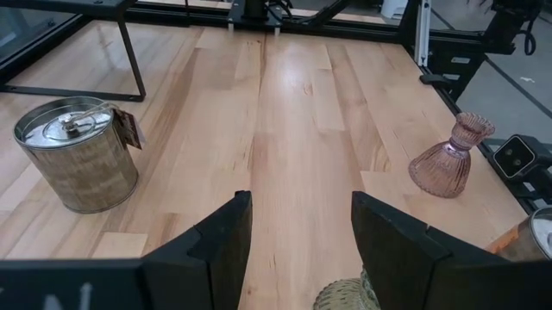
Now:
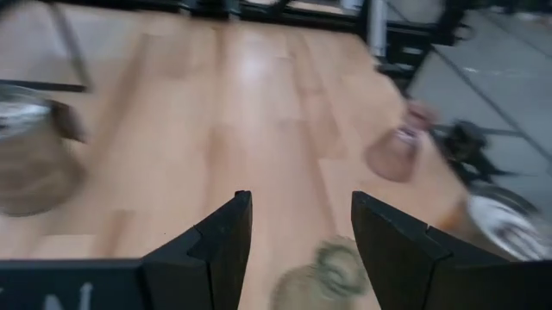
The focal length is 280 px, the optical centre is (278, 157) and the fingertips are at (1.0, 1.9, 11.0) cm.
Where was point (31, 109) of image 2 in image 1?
[99, 117]
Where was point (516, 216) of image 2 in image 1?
out of view
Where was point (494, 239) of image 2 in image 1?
out of view
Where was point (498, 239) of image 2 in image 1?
out of view
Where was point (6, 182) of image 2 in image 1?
[75, 182]
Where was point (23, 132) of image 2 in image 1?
[92, 138]
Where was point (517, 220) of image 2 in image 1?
out of view
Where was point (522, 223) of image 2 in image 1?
out of view
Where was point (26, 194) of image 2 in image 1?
[91, 193]
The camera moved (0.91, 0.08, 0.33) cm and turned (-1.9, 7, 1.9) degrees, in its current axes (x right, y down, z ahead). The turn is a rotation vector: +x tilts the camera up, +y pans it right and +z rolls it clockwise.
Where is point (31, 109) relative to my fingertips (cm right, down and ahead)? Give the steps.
In image 1: (99, 117)
Lens distortion: small, but the parallax is too slight for a reliable depth
Depth by eye ≈ 23.1 cm
Right of the camera ≈ -20.6 cm
Down from the camera ≈ -4.0 cm
Offset = (right, down, depth) − fingertips = (-20.6, -4.0, 23.1) − (1.0, 1.9, 11.0) = (-21.6, -5.9, 12.1) cm
If I closed now, would that point be between the fingertips? no
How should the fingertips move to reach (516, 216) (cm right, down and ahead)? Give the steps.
In image 1: out of view, so can't triangulate
Depth by eye ≈ 23.0 cm
Right of the camera ≈ 19.8 cm
Down from the camera ≈ 4.9 cm
Offset = (right, down, depth) − fingertips = (19.8, 4.9, 23.0) − (1.0, 1.9, 11.0) = (18.8, 3.0, 12.0) cm
If I closed now, would that point be between the fingertips? no
